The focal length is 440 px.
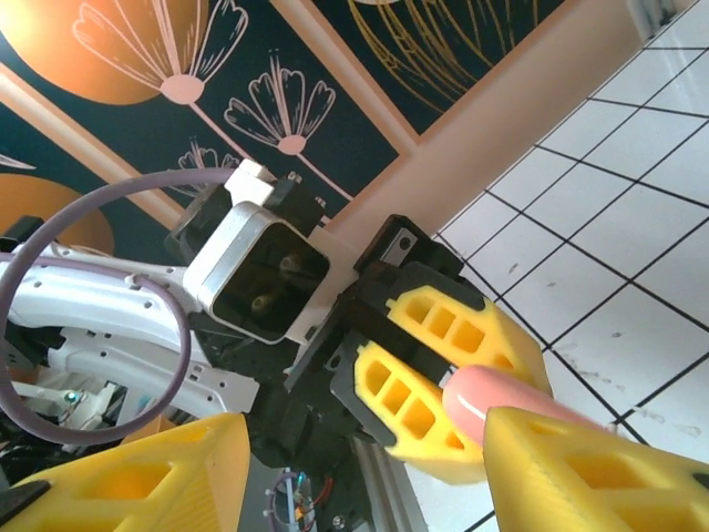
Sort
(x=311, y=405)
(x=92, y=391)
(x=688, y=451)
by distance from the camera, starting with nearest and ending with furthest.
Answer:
(x=311, y=405), (x=688, y=451), (x=92, y=391)

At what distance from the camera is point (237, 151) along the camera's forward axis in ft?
2.189

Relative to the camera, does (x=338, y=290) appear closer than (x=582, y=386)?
Yes

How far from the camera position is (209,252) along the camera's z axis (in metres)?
0.157

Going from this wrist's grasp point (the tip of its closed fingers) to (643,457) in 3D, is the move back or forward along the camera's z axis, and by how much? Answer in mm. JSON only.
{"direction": "back", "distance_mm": 27}

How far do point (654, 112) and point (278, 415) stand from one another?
0.584 m

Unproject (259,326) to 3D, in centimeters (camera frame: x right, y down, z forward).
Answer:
(-3.5, 2.1, 16.3)

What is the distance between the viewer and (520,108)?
0.723 m

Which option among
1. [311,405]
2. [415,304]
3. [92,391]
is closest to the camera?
[415,304]

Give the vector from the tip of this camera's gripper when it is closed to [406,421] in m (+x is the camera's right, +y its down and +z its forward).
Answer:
(0.016, 0.018, 0.059)

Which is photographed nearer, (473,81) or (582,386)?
(582,386)

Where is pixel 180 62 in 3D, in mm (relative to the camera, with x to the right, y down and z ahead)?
(-240, -287, 599)

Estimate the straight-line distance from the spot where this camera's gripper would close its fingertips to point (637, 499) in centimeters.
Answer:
5.1

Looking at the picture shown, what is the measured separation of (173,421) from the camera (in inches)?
26.27

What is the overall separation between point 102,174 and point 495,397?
687 millimetres

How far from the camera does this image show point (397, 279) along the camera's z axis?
0.597 ft

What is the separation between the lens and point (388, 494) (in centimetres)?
46.4

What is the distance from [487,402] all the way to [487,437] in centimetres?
3.8

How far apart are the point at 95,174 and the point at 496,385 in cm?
68.9

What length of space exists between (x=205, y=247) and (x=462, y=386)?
0.100 meters

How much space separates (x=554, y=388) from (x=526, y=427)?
37.8 centimetres

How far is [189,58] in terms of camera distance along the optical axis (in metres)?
0.599

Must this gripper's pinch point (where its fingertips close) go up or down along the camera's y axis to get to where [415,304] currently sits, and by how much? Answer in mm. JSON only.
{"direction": "up", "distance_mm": 21}

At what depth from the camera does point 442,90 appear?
2.258 feet

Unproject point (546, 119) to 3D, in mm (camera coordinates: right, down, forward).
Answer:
(318, -250, 717)

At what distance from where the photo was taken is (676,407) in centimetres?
33.4

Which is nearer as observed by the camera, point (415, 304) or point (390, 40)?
point (415, 304)
